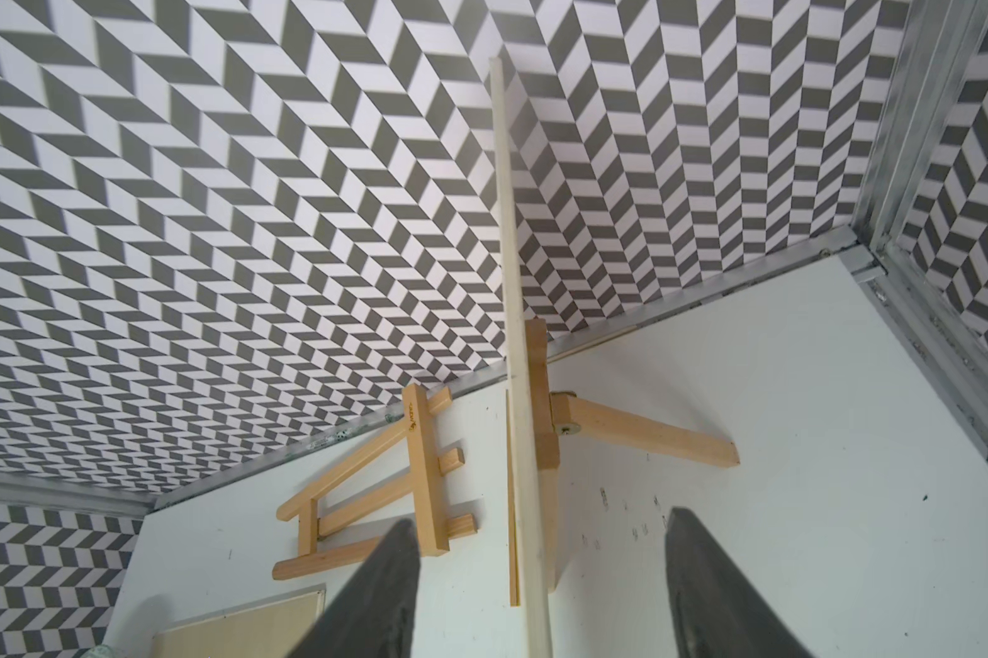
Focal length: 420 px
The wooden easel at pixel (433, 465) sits 45 cm from the gripper's fingertips.
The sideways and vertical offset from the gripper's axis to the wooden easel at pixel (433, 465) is 9 cm left and 32 cm down.
